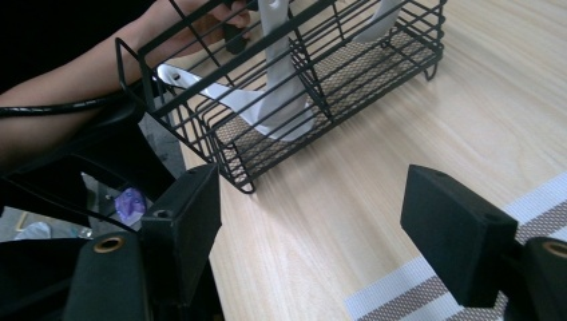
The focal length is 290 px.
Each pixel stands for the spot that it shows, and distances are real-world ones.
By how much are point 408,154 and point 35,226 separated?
1.34m

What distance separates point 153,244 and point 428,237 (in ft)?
0.25

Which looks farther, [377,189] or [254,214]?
[254,214]

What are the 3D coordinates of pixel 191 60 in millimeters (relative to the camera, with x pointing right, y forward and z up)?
(-132, 420, 144)

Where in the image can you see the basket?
(361, 74)

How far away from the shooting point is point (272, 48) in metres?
0.17

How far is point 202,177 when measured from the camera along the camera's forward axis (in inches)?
3.51

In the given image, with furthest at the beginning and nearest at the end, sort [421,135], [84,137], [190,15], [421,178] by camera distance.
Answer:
[84,137], [421,135], [190,15], [421,178]

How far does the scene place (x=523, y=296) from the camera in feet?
0.20

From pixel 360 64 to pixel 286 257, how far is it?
0.667ft

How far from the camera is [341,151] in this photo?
258 millimetres

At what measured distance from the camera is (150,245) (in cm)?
6.7

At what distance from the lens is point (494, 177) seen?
20.1 centimetres

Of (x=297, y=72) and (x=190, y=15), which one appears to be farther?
(x=190, y=15)

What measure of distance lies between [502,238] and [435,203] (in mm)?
20

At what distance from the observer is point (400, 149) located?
0.780 feet

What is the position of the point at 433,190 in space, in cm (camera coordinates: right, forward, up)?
(4.4, 8.5, -0.9)

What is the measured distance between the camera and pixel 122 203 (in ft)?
4.05
